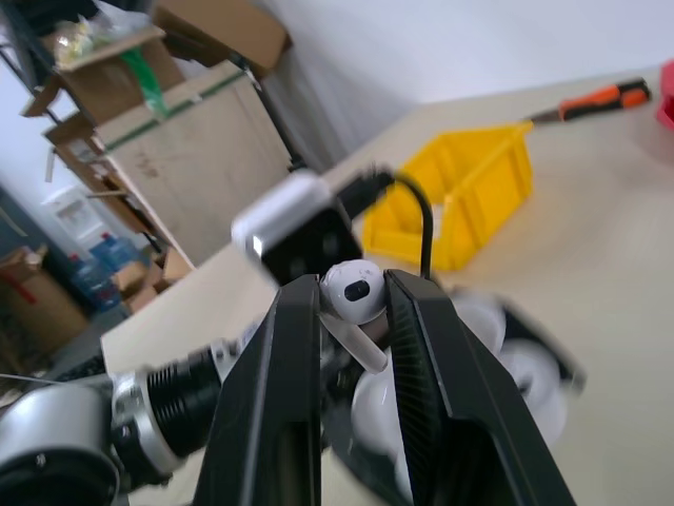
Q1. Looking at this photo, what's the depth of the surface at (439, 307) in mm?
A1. ~76 millimetres.

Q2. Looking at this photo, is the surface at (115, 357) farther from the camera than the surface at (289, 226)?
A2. Yes.

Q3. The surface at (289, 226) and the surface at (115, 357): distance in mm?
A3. ~624 millimetres.

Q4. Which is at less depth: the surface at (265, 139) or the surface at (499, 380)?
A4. The surface at (499, 380).

